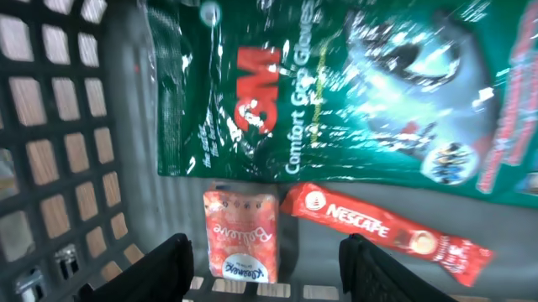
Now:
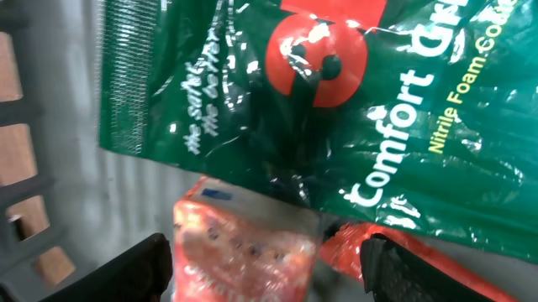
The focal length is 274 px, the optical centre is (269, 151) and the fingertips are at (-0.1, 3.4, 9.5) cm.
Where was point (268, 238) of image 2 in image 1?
[252, 198]
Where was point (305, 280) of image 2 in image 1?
[274, 216]
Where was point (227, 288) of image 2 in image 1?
[237, 232]
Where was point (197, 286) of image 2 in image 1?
[221, 238]
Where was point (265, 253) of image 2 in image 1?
[251, 205]
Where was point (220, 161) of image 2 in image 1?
[222, 168]
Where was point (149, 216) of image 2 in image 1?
[185, 215]
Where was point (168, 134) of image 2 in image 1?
[194, 161]
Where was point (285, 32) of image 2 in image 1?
[240, 105]
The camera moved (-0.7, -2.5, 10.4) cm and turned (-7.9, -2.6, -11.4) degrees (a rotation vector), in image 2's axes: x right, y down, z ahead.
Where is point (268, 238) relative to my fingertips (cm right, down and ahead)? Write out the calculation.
Match in image 1: (252, 198)
Lens distortion: small
With the camera's turn undone = (252, 198) rotated by (7.9, 2.6, 11.4) degrees = (259, 157)
Disparity in y = 157 - 238 = -81 px
Pixels from centre = 157 - 151 = 6 px
Depth = (focal length · move down - pixels from centre · move ahead) / disparity = (274 · (-2.5) - 6 · 10.4) / (-81) = (-685 - 62.4) / (-81) = -747.4 / (-81) = 9.2 cm
Right of the camera = (x - centre x) · depth / focal length = (268 - 269) · 9.2 / 274 = 0.0 cm
Down from the camera = (y - centre y) · depth / focal length = (238 - 151) · 9.2 / 274 = 2.9 cm
Offset = (right, down, depth) - fingertips = (0.0, 2.9, 9.2) - (-0.1, 3.4, 9.5) = (0.1, -0.5, -0.3) cm
Would closing now pinch that exact spot? yes
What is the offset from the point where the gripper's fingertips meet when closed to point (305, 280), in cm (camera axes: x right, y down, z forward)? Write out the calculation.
Match in image 1: (274, 216)
Lens distortion: small
With the camera's turn undone = (274, 216) rotated by (7.9, 2.6, 11.4) degrees = (277, 178)
Disparity in y = 178 - 280 = -102 px
Pixels from centre = 178 - 151 = 27 px
Depth = (focal length · move down - pixels from centre · move ahead) / disparity = (274 · (-2.5) - 27 · 10.4) / (-102) = (-685 - 280.8) / (-102) = -965.8 / (-102) = 9.5 cm
Right of the camera = (x - centre x) · depth / focal length = (305 - 269) · 9.5 / 274 = 1.2 cm
Down from the camera = (y - centre y) · depth / focal length = (280 - 151) · 9.5 / 274 = 4.5 cm
Offset = (right, down, depth) - fingertips = (1.2, 4.5, 9.5) - (-0.1, 3.4, 9.5) = (1.3, 1.1, 0.0) cm
Would closing now pinch that exact spot? yes
